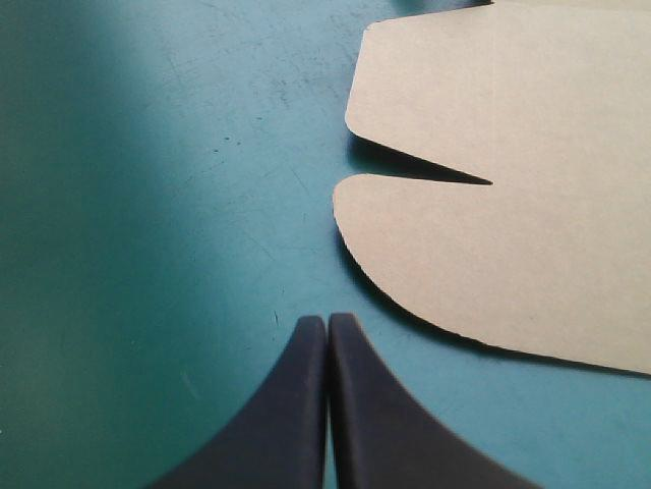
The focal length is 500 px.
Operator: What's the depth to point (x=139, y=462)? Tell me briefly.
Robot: The distance from the camera to point (x=139, y=462) is 21.3 cm.
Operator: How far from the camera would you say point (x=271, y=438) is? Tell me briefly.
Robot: From where the picture was taken, point (x=271, y=438) is about 6.9 cm away.
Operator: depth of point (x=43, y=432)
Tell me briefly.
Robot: Along the camera's viewing axis, point (x=43, y=432) is 22.4 cm out.
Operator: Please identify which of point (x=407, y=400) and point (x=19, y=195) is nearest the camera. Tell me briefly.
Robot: Looking at point (x=407, y=400) and point (x=19, y=195), the camera sits closer to point (x=407, y=400).
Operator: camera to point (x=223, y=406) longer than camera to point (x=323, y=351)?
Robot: Yes.
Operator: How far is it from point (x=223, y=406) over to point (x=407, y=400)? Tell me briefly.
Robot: A straight line from point (x=223, y=406) to point (x=407, y=400) would be 16.7 cm long.
